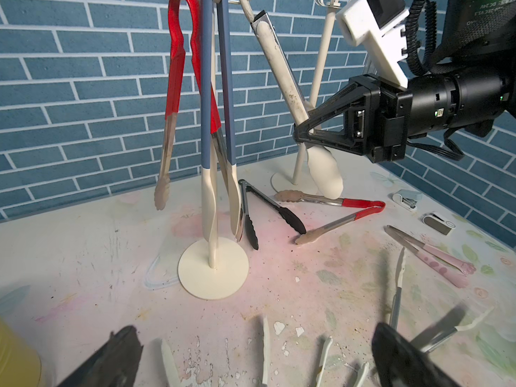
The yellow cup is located 31.7 centimetres from the end effector's fingertips.
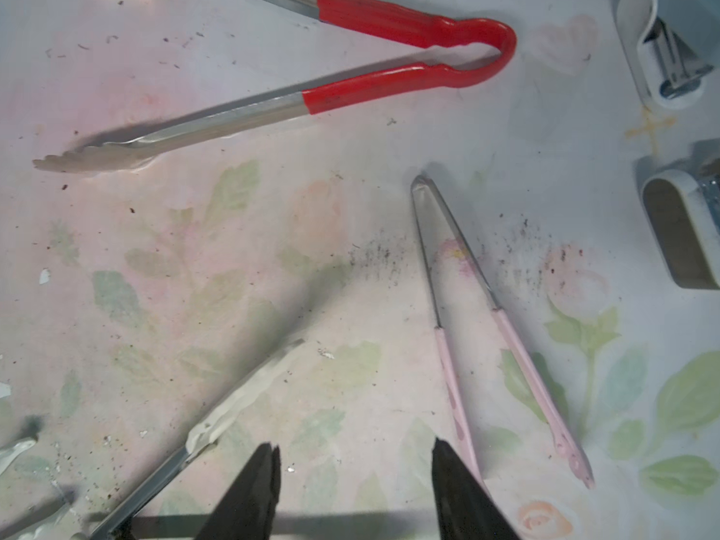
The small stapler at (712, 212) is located 21.5 centimetres from the end effector's fingertips.
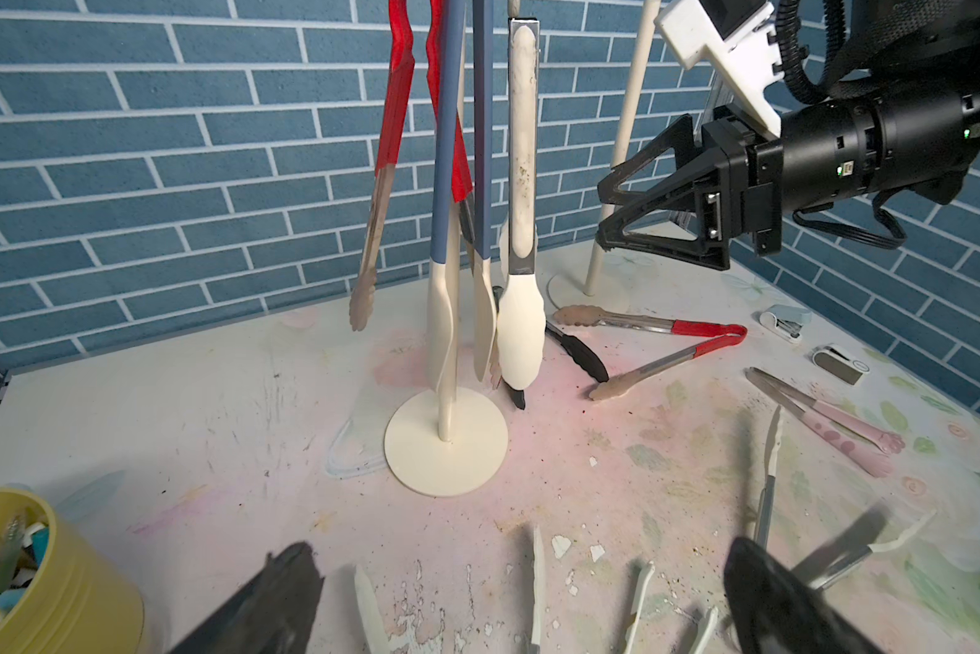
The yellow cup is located 31.8 centimetres from the end effector's fingertips.
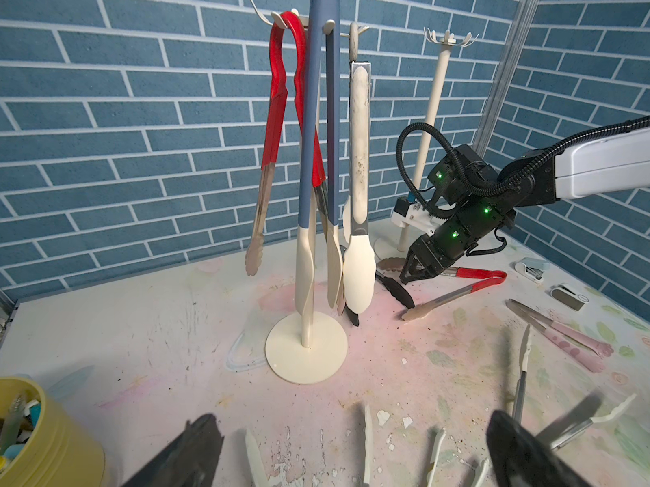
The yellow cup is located 31.1 centimetres from the end effector's fingertips.
